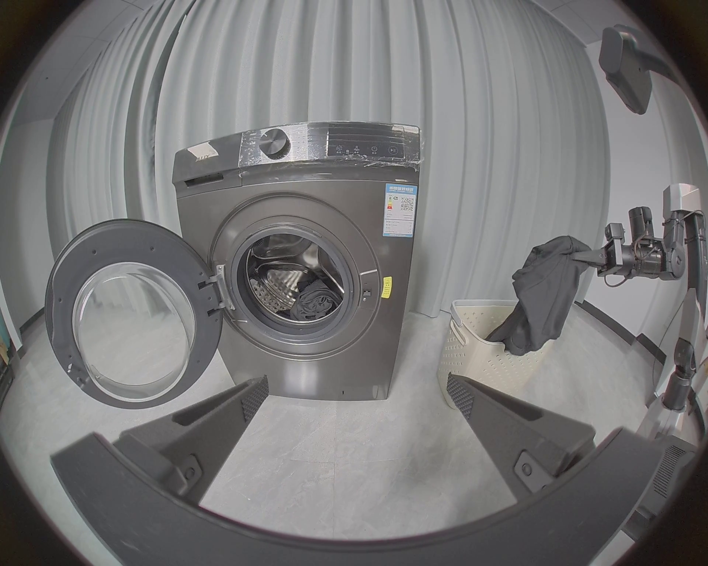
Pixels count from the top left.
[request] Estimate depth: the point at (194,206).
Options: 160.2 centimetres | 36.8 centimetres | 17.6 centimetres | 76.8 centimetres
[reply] 36.8 centimetres
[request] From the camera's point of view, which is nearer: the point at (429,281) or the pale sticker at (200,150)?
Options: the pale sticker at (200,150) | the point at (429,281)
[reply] the pale sticker at (200,150)
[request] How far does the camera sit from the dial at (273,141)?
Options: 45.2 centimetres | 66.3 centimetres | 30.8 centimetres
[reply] 30.8 centimetres
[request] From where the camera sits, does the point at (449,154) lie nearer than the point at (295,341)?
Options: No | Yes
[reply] No
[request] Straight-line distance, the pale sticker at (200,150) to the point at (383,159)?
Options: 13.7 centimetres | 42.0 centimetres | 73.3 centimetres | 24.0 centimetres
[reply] 42.0 centimetres
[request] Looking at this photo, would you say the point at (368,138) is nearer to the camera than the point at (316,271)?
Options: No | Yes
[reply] Yes
